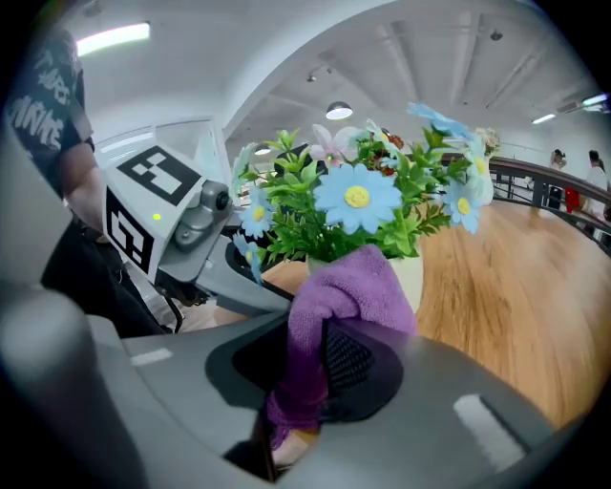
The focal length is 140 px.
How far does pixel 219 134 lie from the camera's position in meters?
1.840

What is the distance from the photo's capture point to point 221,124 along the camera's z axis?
5.959 feet

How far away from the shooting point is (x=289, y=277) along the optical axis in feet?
0.742

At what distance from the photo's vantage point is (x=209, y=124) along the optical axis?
170.8cm

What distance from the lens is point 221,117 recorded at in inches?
69.59

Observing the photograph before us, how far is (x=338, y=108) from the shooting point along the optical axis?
200.0 centimetres
